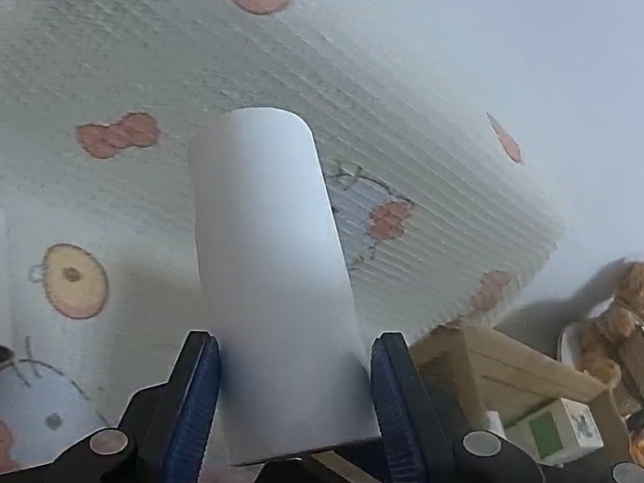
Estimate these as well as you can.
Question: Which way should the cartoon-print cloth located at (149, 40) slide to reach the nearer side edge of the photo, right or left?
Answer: left

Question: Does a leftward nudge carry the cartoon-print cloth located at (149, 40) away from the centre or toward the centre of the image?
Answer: away from the centre

